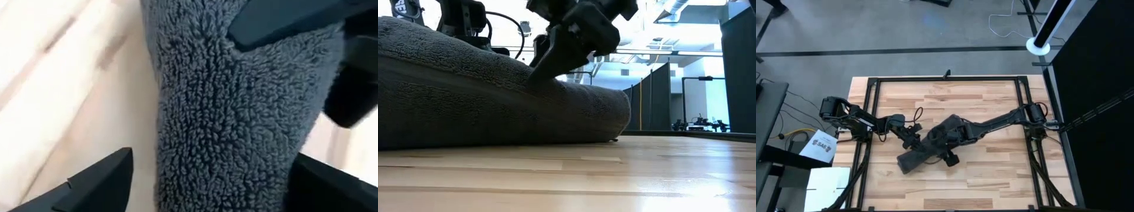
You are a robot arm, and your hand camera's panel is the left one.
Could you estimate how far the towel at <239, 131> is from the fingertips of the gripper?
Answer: Approx. 3.5 centimeters
